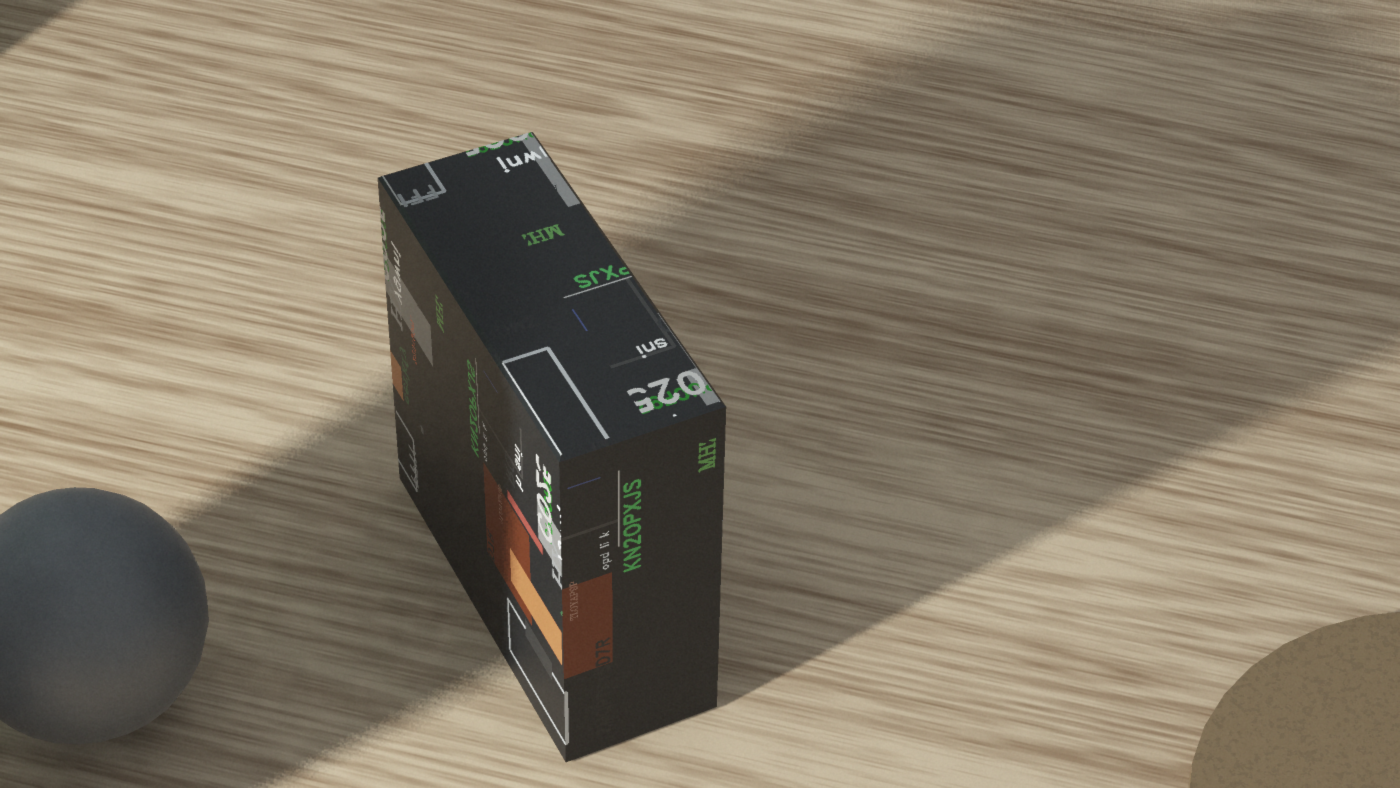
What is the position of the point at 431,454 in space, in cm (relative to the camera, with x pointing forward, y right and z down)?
(54.3, -4.7, 1.1)

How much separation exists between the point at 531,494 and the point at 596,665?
0.115 feet

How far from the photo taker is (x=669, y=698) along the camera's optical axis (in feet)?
1.72

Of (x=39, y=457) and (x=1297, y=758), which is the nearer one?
(x=1297, y=758)

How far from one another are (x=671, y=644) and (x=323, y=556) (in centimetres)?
7.7

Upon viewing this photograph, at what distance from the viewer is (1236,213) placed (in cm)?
62.9

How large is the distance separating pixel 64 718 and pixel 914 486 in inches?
6.40

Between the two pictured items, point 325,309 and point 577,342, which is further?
point 325,309

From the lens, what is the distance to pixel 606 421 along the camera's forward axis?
478mm

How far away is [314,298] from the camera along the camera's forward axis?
0.61 m

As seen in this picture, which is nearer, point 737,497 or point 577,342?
point 577,342

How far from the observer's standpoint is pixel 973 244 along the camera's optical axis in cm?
62.1

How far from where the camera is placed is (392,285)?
1.747 ft

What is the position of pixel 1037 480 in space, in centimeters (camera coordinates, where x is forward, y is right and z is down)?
(57.4, 6.3, 1.6)

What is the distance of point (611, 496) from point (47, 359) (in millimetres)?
157

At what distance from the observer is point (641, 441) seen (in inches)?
18.82

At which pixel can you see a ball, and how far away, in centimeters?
(94, 615), 49.7 centimeters

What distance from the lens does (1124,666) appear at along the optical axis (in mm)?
542
